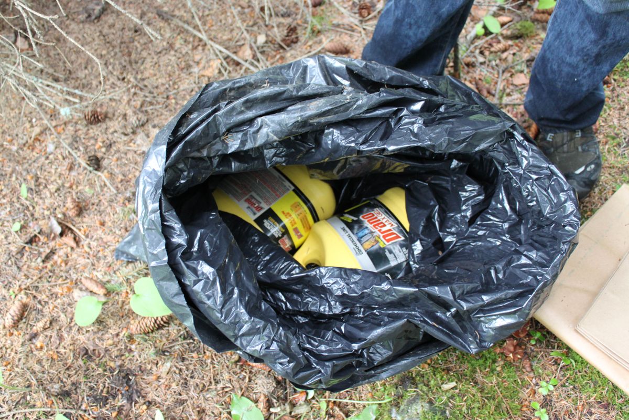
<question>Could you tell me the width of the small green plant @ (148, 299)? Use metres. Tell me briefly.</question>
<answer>About 0.07 m.</answer>
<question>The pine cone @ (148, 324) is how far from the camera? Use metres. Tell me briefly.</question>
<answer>Close to 0.98 m.</answer>
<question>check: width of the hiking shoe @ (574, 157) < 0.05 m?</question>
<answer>no</answer>
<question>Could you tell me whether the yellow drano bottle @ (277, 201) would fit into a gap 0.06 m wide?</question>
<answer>no</answer>
